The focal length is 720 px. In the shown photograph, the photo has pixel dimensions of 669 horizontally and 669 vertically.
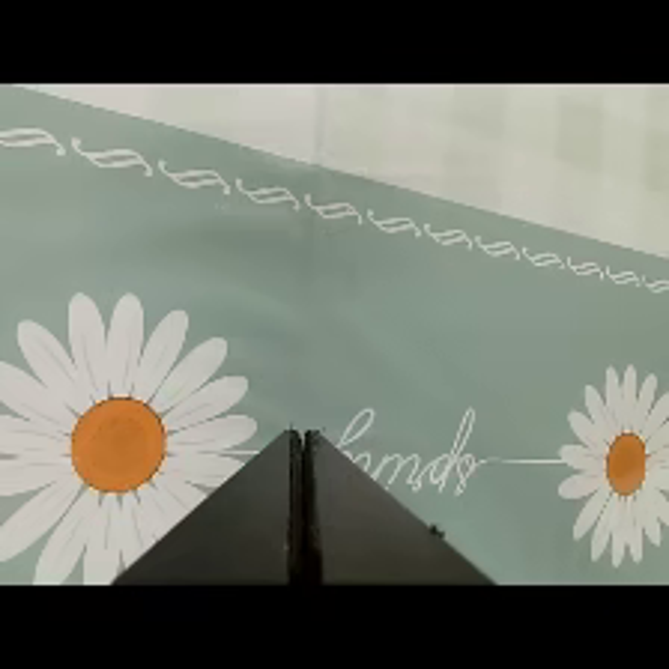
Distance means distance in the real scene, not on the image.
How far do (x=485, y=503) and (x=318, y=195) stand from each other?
18.5cm

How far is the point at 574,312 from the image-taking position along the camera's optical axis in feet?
1.383

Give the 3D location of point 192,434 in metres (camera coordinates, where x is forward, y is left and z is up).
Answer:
(0.301, 0.050, -0.037)

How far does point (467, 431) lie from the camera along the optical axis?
1.238 ft

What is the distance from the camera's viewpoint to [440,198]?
0.371 metres

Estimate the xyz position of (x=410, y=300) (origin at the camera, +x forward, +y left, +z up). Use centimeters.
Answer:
(36.0, -5.0, 2.3)

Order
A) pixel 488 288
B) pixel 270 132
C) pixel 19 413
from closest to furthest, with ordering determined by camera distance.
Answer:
pixel 19 413, pixel 270 132, pixel 488 288

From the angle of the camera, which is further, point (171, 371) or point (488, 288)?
point (488, 288)

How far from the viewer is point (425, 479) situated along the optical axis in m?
0.363

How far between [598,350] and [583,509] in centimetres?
9.4

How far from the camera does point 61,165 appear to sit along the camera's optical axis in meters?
0.276

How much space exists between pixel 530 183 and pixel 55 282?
0.265m

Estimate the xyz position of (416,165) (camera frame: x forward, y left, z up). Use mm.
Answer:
(363, -53, 91)

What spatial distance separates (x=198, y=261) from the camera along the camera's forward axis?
0.996 feet

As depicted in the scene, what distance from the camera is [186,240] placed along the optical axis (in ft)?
0.987

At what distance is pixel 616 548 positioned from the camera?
0.435 m

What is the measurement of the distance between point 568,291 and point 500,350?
0.216 ft

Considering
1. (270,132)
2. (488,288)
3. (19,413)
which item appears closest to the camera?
(19,413)

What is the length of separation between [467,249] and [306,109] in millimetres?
114

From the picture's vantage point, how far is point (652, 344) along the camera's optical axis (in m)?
0.457

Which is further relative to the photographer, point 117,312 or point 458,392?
point 458,392

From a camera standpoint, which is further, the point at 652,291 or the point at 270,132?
the point at 652,291

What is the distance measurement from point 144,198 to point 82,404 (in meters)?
0.087
